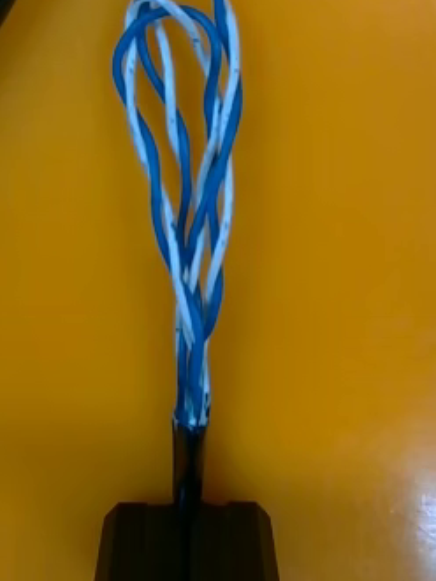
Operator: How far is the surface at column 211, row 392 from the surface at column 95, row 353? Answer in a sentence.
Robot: The Euclidean distance from the surface at column 211, row 392 to the surface at column 95, row 353 measures 0.6 inches.
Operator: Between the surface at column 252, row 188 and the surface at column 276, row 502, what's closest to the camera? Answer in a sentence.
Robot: Of the surface at column 252, row 188 and the surface at column 276, row 502, the shallower in depth is the surface at column 252, row 188.
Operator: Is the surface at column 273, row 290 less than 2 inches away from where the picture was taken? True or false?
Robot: False.
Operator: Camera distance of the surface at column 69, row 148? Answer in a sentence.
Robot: In camera coordinates, the surface at column 69, row 148 has a depth of 3.2 inches.
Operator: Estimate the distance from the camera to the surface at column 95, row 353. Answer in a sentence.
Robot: The scene depth at the surface at column 95, row 353 is 3.7 inches.
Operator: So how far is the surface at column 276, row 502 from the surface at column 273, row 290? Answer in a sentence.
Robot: Measured in 3D, the distance from the surface at column 276, row 502 to the surface at column 273, row 290 is 1.3 inches.
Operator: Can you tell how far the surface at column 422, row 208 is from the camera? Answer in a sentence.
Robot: The range from the camera to the surface at column 422, row 208 is 3.4 inches.
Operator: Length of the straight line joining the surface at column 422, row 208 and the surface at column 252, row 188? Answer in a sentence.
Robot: A straight line from the surface at column 422, row 208 to the surface at column 252, row 188 would be 0.8 inches long.
